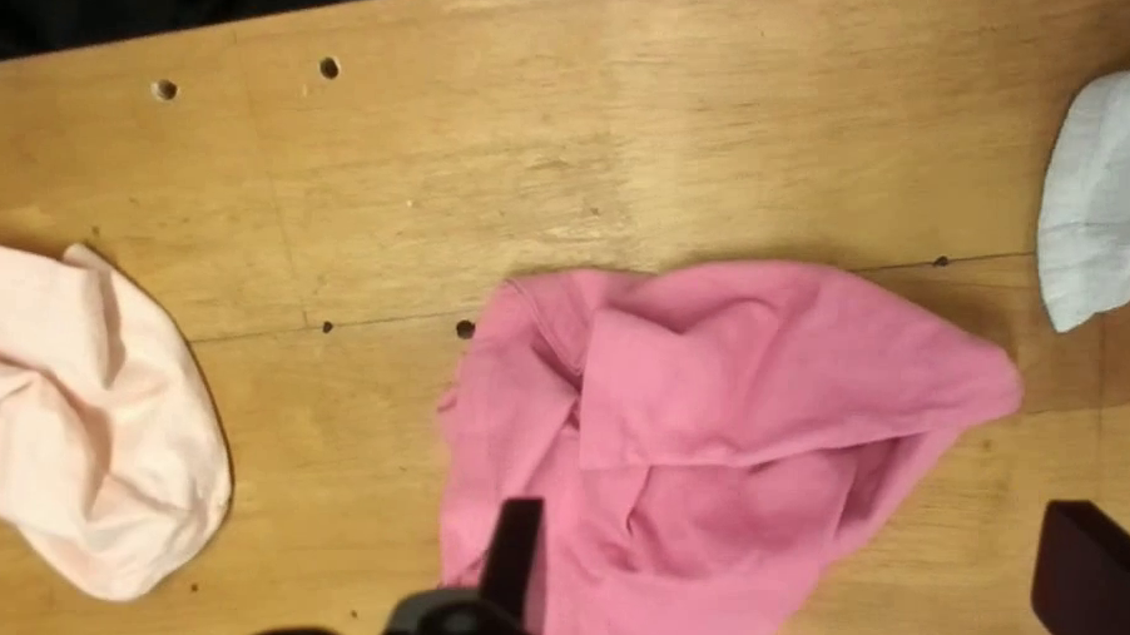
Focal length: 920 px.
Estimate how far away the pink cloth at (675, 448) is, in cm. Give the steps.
True size ≈ 20.3 cm
Edges: (471, 345), (863, 543)
Apparent size = √((863 - 471)² + (543 - 345)²) = 439 px
Distance from the camera = focal length · true size / apparent size = 920 · 20.3 / 439 = 42.5 cm
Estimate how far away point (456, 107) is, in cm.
40.9
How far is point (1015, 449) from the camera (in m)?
0.43
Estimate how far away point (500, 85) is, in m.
0.40
